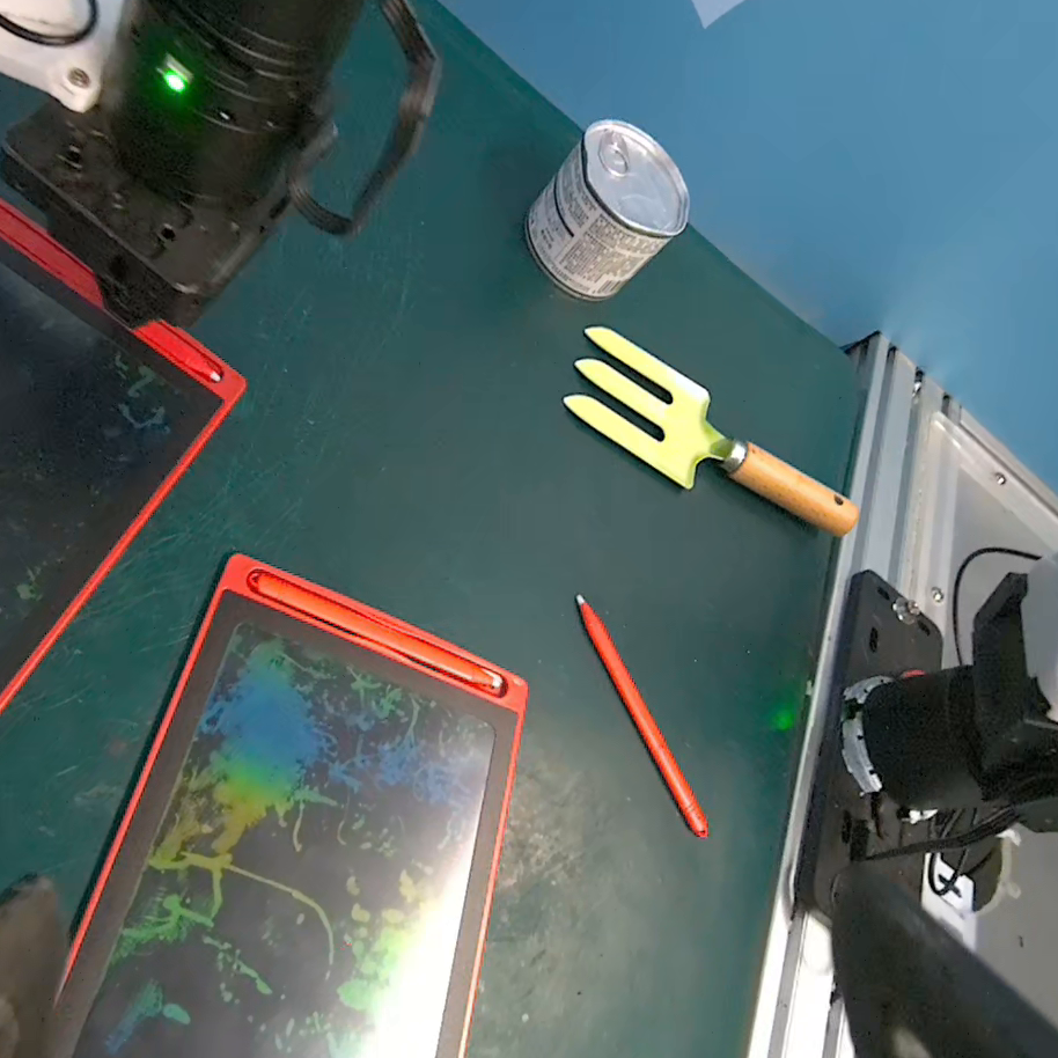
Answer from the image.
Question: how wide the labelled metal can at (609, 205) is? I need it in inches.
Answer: Probably around 3.7 inches.

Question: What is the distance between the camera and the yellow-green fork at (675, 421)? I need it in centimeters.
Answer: About 44.6 centimeters.

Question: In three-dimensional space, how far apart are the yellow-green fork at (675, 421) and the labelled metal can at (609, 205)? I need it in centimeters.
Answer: The distance is about 12.1 centimeters.

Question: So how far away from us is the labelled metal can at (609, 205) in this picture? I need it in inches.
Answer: It's about 16.2 inches away.

